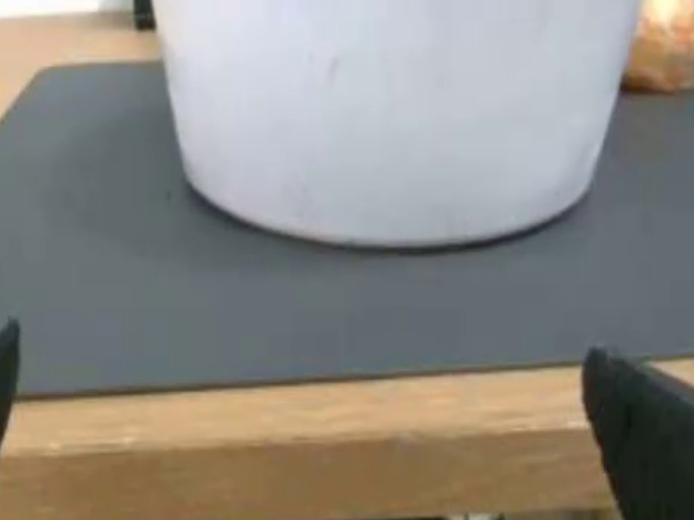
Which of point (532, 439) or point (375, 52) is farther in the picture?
point (375, 52)

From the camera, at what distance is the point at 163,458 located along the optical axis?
190mm

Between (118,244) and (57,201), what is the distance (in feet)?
0.191

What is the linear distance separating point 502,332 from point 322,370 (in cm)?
6.0

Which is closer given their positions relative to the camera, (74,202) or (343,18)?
(343,18)

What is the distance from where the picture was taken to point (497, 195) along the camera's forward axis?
28.1 centimetres

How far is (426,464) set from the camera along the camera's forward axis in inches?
7.96

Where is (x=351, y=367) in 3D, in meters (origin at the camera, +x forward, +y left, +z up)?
(0.220, -0.001, -0.024)

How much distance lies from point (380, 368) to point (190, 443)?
0.061 m

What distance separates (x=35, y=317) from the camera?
236mm

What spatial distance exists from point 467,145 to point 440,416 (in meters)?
0.090

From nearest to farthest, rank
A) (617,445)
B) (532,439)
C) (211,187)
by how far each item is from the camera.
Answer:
(617,445), (532,439), (211,187)

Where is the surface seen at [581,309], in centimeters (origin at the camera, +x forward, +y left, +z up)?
(25.1, -7.5, -1.3)

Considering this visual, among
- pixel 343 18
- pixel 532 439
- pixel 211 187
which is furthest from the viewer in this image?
pixel 211 187

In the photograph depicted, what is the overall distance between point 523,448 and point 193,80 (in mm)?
163

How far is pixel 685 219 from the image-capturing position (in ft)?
1.031

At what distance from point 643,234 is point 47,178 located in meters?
0.263

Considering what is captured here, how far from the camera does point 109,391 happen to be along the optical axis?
8.07 inches

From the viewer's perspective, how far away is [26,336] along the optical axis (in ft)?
0.745

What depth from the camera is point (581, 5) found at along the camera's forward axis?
0.265 meters

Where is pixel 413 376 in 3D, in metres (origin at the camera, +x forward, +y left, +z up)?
(0.219, -0.019, -0.026)

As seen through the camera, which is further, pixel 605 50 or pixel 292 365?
pixel 605 50

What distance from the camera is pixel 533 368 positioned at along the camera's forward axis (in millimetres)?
225
